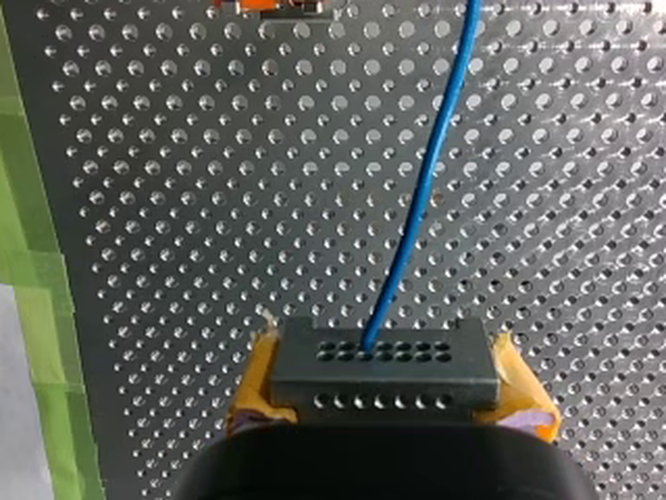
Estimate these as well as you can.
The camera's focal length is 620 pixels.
Give an estimate of the distance between the spot at column 398, row 53 and the spot at column 142, row 340. Use centimeters. Use a full sentence.

The vector from the spot at column 398, row 53 to the spot at column 142, row 340 has a length of 26.8 cm.

So how far away from us is the spot at column 107, row 357 in this picture (centimeters)? Use a full sentence.

The scene depth at the spot at column 107, row 357 is 47.0 cm.

Judging from the image, how far is the spot at column 633, row 201 from the spot at column 107, row 357 (centimeters)? Use a full sentence.

In the real scene, the spot at column 633, row 201 and the spot at column 107, row 357 are separated by 37.9 cm, point to point.

